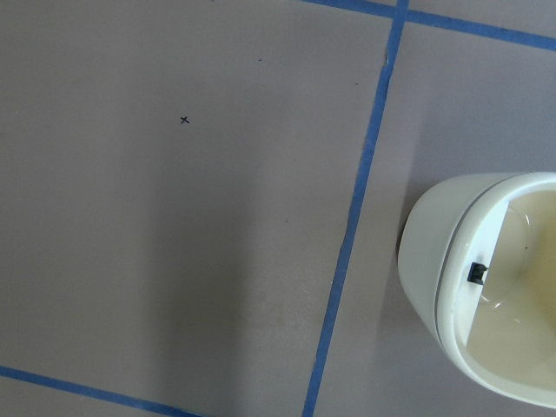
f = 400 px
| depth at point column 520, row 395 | 0.235 metres |
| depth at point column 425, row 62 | 0.349 metres |
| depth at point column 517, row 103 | 0.349 metres |
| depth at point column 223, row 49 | 0.355 metres |
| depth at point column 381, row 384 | 0.380 metres |
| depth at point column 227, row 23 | 0.352 metres |
